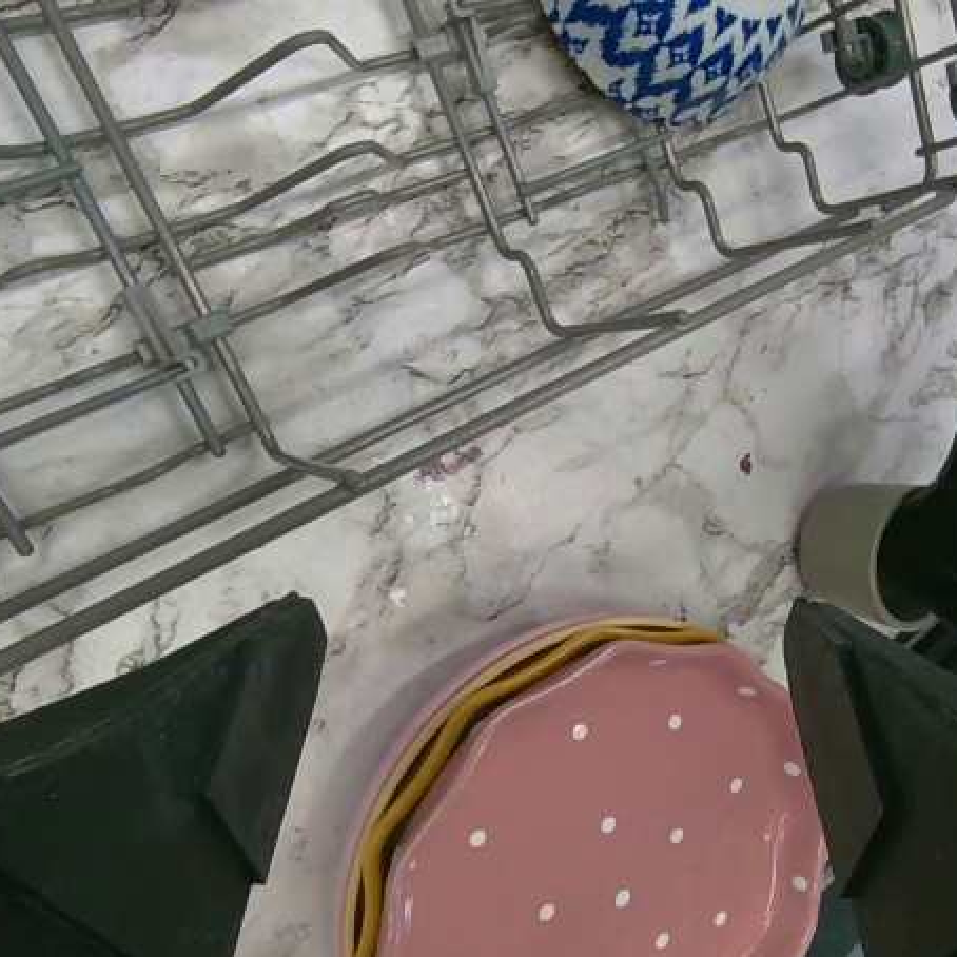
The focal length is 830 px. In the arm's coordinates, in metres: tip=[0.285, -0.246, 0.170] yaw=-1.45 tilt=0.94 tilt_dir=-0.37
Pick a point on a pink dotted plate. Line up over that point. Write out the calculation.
Pink dotted plate: pixel (616, 844)
Going straight down, the gripper lands at: (318, 540)
Error right in the image ≈ 0.092 m
Error up in the image ≈ -0.113 m
Image right, in the arm's axes = (cos(yaw), sin(yaw)) = (cos(-1.45), sin(-1.45)) = (0.121, -0.993)
Image up, in the arm's axes = (-sin(yaw), cos(yaw)) = (0.993, 0.121)
Move = error right · image right + error up · image up = 0.092 · (0.121, -0.993) + (-0.113) · (0.993, 0.121) = (-0.101, -0.105) m
Goal = tip + move = (0.285, -0.246) + (-0.101, -0.105) = (0.184, -0.351) m
Length of the move = √((-0.101)² + (-0.105)²) = 0.146 m
Lined up to begin with (within 0.02 m)? 0.146 ≥ 0.02, so no
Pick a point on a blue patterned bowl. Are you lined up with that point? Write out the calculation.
Blue patterned bowl: pixel (673, 62)
Going straight down, the gripper lands at: (318, 540)
Error right in the image ≈ 0.109 m
Error up in the image ≈ 0.163 m
Image right, in the arm's axes = (cos(yaw), sin(yaw)) = (cos(-1.45), sin(-1.45)) = (0.121, -0.993)
Image up, in the arm's axes = (-sin(yaw), cos(yaw)) = (0.993, 0.121)
Move = error right · image right + error up · image up = 0.109 · (0.121, -0.993) + 0.163 · (0.993, 0.121) = (0.175, -0.089) m
Goal = tip + move = (0.285, -0.246) + (0.175, -0.089) = (0.460, -0.335) m
Length of the move = √(0.175² + (-0.089)²) = 0.196 m
Lined up (within 0.02 m)? 0.196 ≥ 0.02, so no
